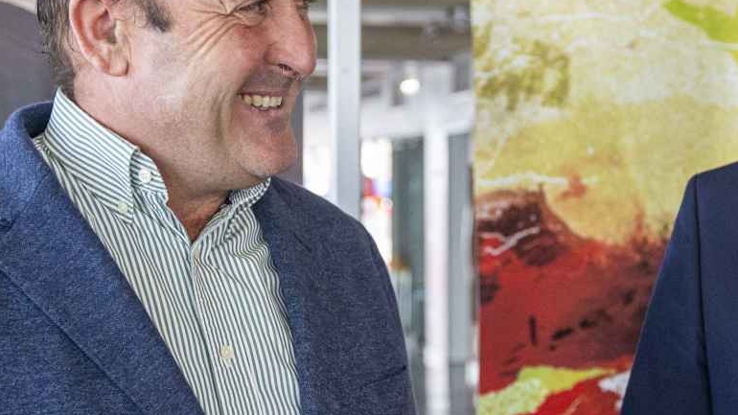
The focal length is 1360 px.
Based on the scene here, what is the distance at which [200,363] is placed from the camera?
1.64 metres

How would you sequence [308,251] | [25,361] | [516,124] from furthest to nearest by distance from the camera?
1. [516,124]
2. [308,251]
3. [25,361]

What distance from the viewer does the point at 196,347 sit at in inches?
65.1

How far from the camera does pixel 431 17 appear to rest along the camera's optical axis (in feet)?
27.1

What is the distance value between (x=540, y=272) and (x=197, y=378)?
71.1 inches

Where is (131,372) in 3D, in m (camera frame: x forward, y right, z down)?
(1.53, -0.26, 0.18)

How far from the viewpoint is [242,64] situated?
1676 mm

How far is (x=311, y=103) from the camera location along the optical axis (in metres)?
3.17

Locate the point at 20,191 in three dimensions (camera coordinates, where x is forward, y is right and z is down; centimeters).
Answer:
(160, -39, -2)

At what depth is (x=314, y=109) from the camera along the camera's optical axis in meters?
3.11

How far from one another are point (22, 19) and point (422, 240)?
845 centimetres

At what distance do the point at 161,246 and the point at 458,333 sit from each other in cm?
1040

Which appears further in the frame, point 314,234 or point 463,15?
point 463,15

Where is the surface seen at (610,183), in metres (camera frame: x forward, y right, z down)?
(3.35, 0.60, -0.06)

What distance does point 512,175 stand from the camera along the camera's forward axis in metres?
3.30

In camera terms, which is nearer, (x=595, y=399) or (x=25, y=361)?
(x=25, y=361)

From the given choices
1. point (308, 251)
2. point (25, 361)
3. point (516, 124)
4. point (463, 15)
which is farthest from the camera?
point (463, 15)

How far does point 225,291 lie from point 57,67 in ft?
1.15

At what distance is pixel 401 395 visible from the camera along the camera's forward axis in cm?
187

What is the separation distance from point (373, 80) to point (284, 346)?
5799mm

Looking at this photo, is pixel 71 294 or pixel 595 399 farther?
pixel 595 399

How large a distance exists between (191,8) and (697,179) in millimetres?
800

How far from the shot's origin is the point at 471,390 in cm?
1168
